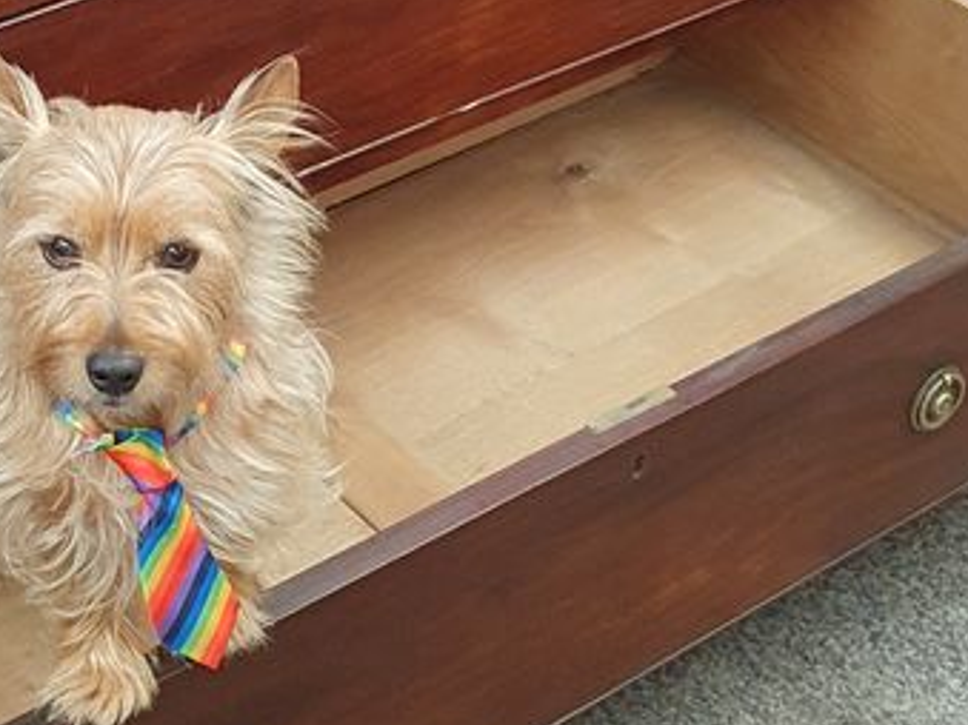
How long is it, the rainbow striped tie? It's about 0.16 metres long.
Quick one: depth of the terrier dog near x=127, y=349? Maybe 1.83 metres.
